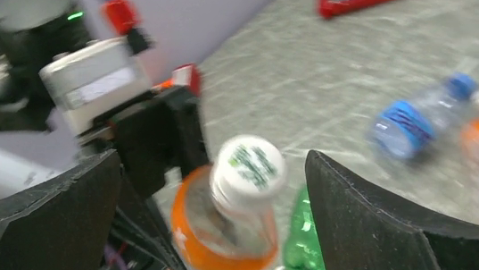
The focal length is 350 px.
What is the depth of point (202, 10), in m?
0.821
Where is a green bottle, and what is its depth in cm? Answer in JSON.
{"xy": [301, 248], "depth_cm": 41.8}
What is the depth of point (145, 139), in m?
0.252
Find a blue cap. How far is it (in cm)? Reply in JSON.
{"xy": [462, 85], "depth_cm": 46.8}
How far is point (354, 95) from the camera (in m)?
0.582
